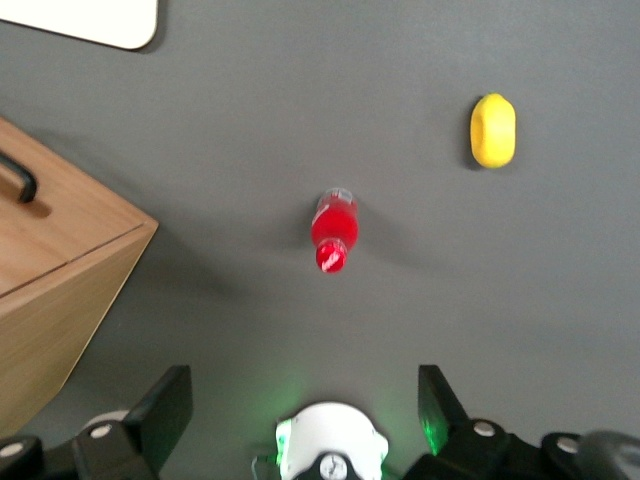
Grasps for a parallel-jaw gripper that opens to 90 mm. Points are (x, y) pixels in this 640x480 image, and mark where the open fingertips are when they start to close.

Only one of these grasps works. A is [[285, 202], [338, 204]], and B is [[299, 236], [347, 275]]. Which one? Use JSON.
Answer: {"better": "B", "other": "misses"}

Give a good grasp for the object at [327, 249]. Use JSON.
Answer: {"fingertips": [[306, 245], [356, 249]]}

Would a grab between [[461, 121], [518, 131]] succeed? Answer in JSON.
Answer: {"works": true}

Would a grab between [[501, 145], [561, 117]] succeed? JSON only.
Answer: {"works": false, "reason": "finger_hits_object"}

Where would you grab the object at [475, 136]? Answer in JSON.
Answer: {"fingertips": [[462, 131], [516, 132]]}

